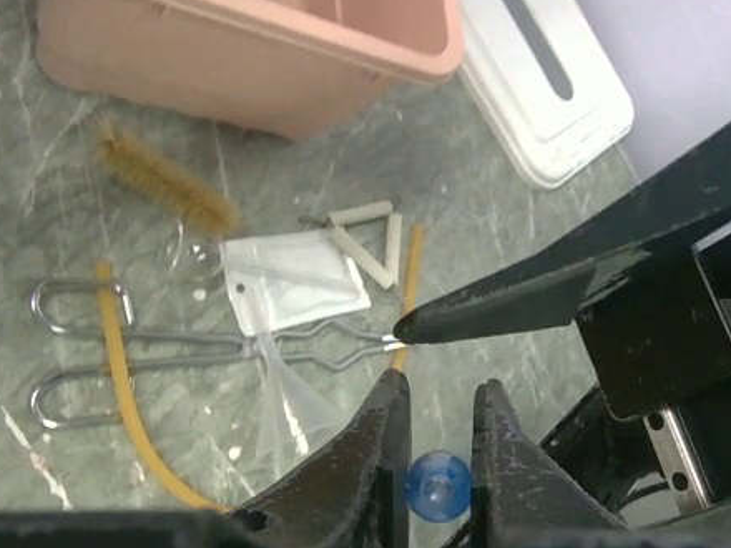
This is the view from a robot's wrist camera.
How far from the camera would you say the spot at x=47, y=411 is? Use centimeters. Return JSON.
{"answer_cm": 38}

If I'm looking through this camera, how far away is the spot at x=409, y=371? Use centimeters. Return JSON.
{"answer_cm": 50}

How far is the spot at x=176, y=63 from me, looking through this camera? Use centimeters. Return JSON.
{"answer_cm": 40}

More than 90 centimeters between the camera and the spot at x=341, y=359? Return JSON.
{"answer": false}

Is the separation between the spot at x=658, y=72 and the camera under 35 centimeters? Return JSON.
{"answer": false}

